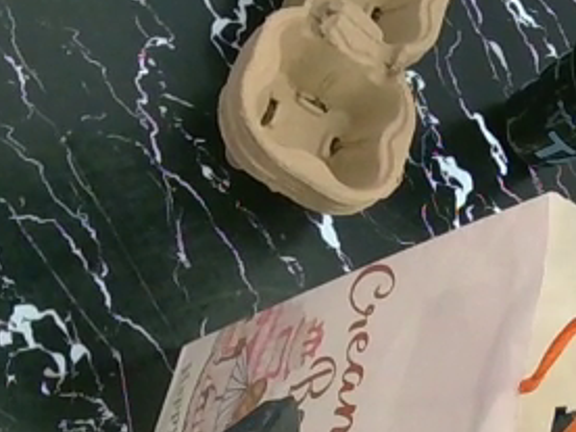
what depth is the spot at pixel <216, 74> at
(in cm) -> About 52.6 cm
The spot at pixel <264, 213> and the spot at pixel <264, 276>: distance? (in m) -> About 0.039 m
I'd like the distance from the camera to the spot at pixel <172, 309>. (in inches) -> About 18.3 in
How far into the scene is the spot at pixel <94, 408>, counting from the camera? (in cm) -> About 42.8 cm
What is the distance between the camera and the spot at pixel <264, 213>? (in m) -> About 0.511 m
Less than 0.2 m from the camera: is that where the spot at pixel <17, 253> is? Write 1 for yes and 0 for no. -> 0
